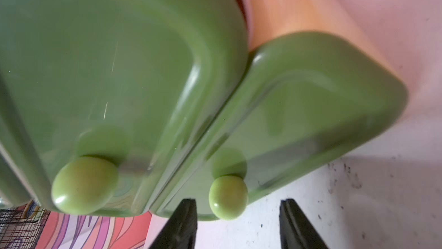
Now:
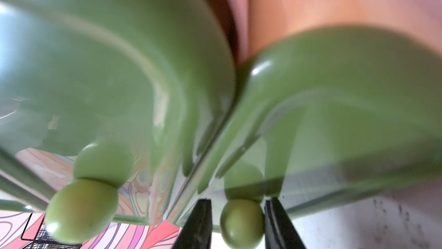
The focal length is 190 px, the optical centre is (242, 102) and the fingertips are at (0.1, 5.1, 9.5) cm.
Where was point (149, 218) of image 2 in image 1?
[132, 207]
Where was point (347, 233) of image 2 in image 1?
[309, 193]
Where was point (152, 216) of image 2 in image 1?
[136, 205]
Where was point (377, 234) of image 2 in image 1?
[330, 187]
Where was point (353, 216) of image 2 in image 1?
[314, 179]
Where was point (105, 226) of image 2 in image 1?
[107, 198]
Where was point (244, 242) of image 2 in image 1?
[233, 210]
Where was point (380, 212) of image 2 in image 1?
[332, 171]
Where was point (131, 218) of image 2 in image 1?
[113, 210]
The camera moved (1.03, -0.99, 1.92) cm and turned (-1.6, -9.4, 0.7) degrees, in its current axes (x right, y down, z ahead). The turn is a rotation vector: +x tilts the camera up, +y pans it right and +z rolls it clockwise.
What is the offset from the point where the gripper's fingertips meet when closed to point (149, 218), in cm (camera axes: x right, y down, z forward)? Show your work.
In image 1: (132, 207)
Lens distortion: small
With the camera's turn undone = (132, 207) rotated by (1.6, 9.4, -0.7) degrees = (173, 194)
Disparity in x = 173 − 149 = 24 px
Pixels from centre = 173 − 242 = -69 px
Depth = (focal length × move right − pixels from centre × move ahead) ÷ disparity = (190 × 1.03 − (-69) × 1.92) ÷ 24 = (195.7 − (-132.48)) ÷ 24 = 328.18 ÷ 24 = 13.7 cm
Right of the camera ≈ -6.7 cm
Down from the camera ≈ 7.8 cm
Offset = (right, down, depth) − fingertips = (-6.7, 7.8, 13.7) − (0.1, 5.1, 9.5) = (-6.8, 2.7, 4.2) cm
Is that point where the fingertips would close? no
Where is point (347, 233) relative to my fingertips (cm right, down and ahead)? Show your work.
In image 1: (309, 193)
Lens distortion: small
With the camera's turn undone = (309, 193) rotated by (1.6, 9.4, -0.7) degrees = (347, 192)
Disparity in y = 192 − 233 = -41 px
Pixels from centre = 192 − 102 = 90 px
Depth = (focal length × move down − pixels from centre × move ahead) ÷ disparity = (190 × (-0.99) − 90 × 1.92) ÷ (-41) = (-188.1 − 172.8) ÷ (-41) = -360.9 ÷ (-41) = 8.8 cm
Right of the camera ≈ 4.9 cm
Down from the camera ≈ 5.7 cm
Offset = (right, down, depth) − fingertips = (4.9, 5.7, 8.8) − (0.1, 5.1, 9.5) = (4.8, 0.6, -0.7) cm
Is that point where the fingertips would close? maybe
